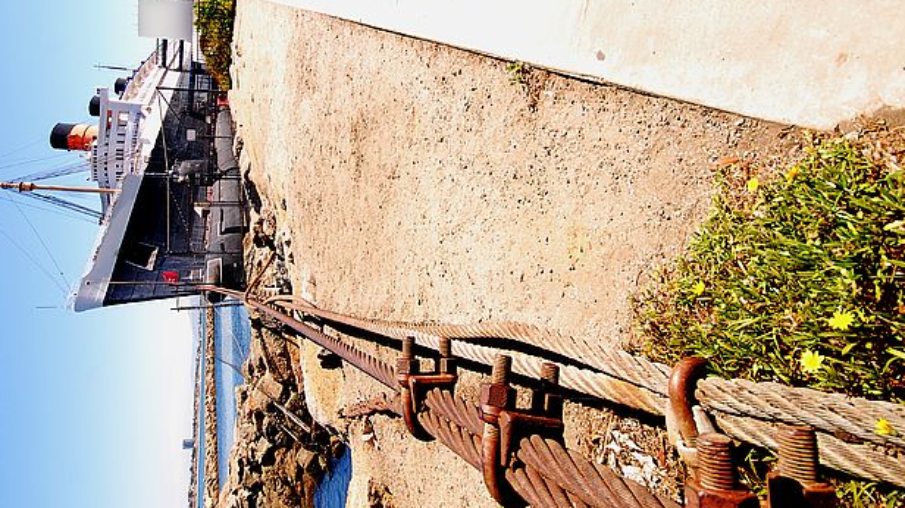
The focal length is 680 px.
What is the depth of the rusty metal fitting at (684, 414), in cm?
164.7
